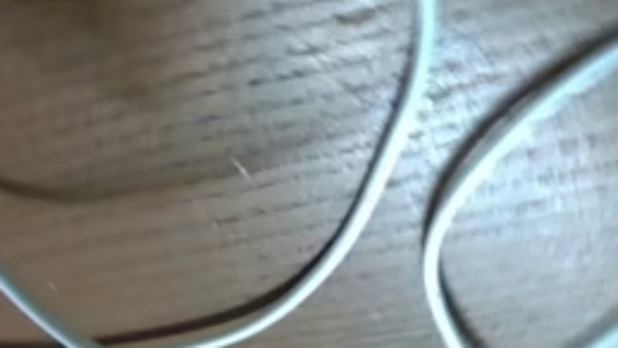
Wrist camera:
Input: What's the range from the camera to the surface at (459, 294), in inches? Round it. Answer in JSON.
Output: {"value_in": 6}
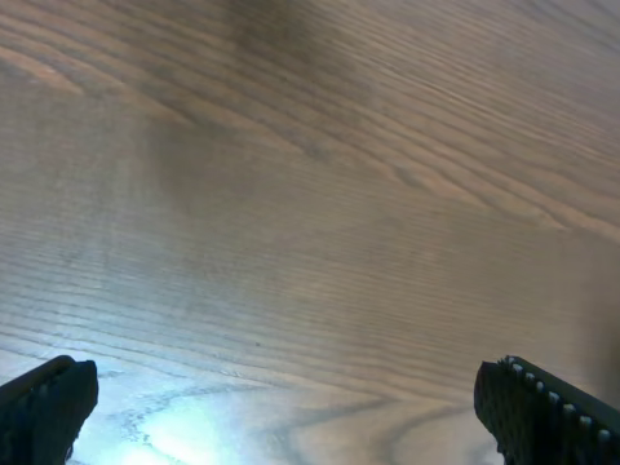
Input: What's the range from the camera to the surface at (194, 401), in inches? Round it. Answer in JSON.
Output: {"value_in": 12}
